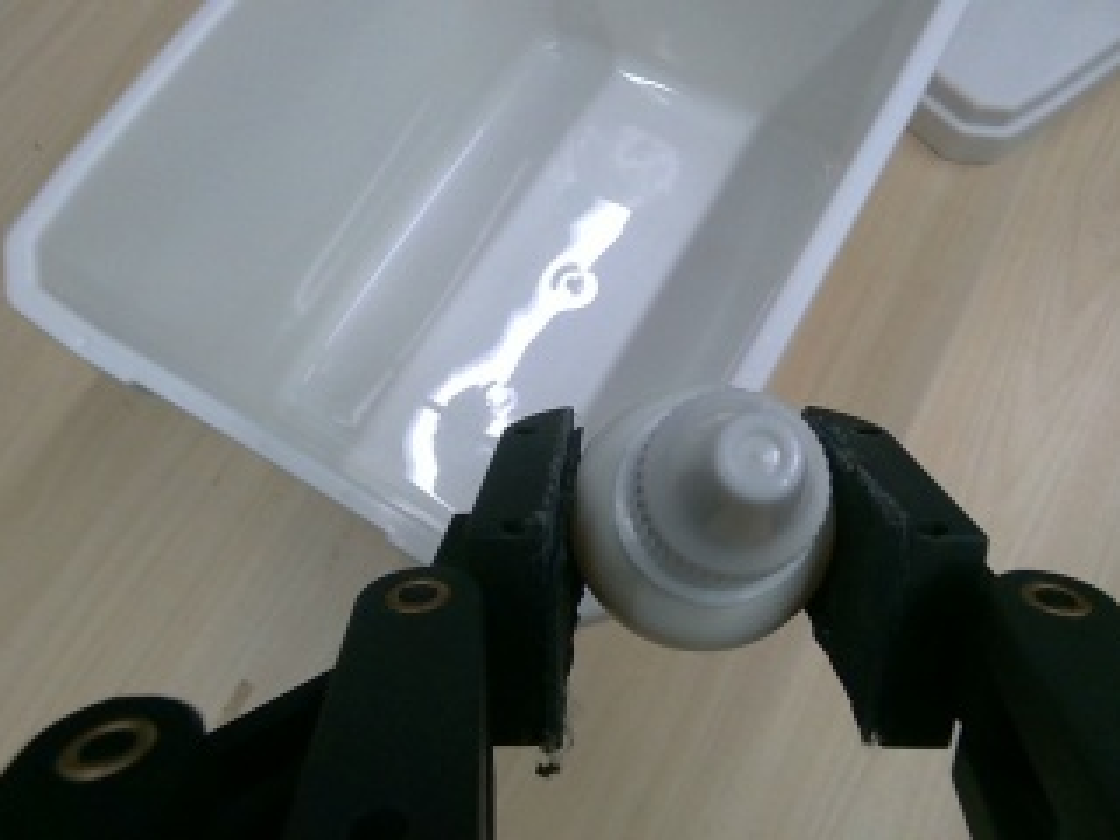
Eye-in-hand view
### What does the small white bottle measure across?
0.029 meters

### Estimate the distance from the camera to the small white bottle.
0.079 meters

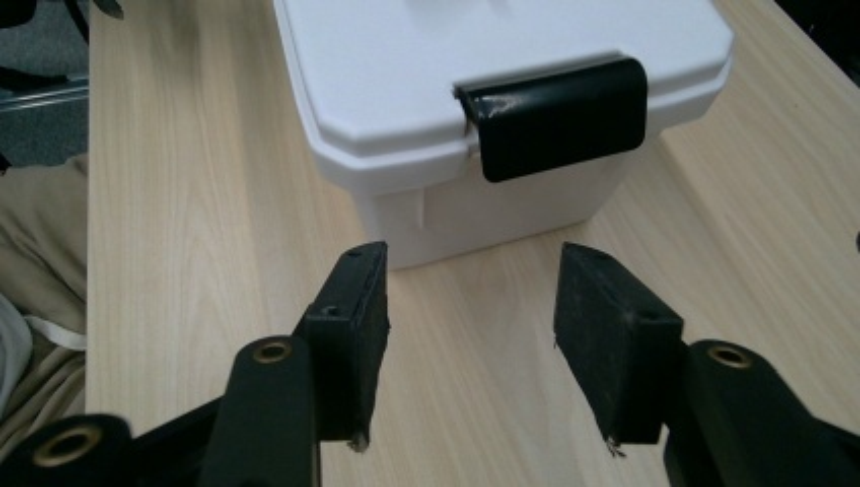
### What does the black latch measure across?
0.034 meters

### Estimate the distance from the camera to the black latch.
0.156 meters

